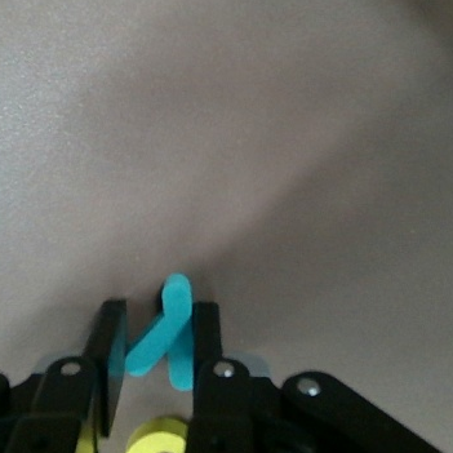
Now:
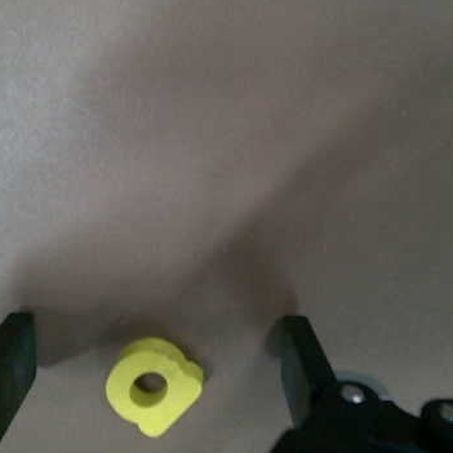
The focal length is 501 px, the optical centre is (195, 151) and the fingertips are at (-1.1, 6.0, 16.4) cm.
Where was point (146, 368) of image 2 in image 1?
[161, 449]
